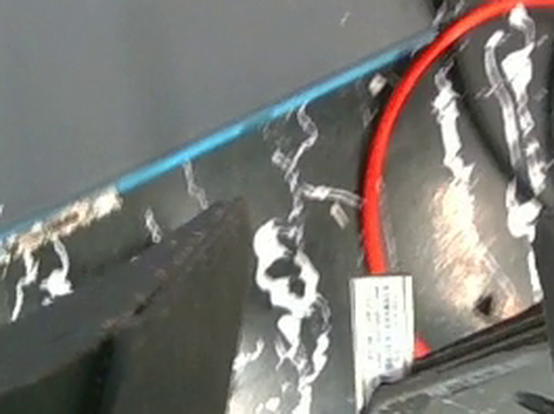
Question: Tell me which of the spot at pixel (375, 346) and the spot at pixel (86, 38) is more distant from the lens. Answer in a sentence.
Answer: Comparing how far the spot at pixel (375, 346) and the spot at pixel (86, 38) are from the camera, the farther is the spot at pixel (86, 38).

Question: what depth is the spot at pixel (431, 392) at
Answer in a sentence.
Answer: The distance from the camera to the spot at pixel (431, 392) is 17.7 cm.

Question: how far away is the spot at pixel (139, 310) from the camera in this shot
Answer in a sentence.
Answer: From the lens, the spot at pixel (139, 310) is about 9.8 cm away.

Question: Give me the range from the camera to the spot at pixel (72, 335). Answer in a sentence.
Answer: The spot at pixel (72, 335) has a depth from the camera of 9.1 cm.

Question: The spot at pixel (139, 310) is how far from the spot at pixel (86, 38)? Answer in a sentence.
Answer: From the spot at pixel (86, 38) to the spot at pixel (139, 310) it is 23.0 cm.

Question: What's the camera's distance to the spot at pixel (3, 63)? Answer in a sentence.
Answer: From where the picture was taken, the spot at pixel (3, 63) is about 30.2 cm away.

